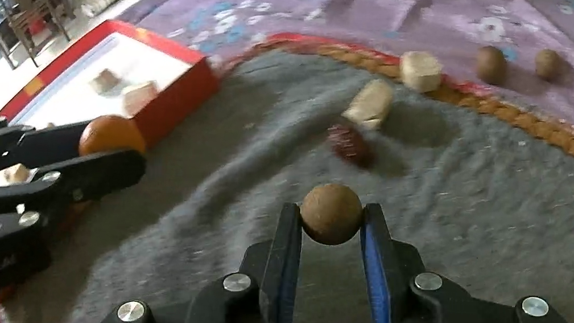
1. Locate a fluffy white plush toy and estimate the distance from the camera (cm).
I can't see the fluffy white plush toy here.
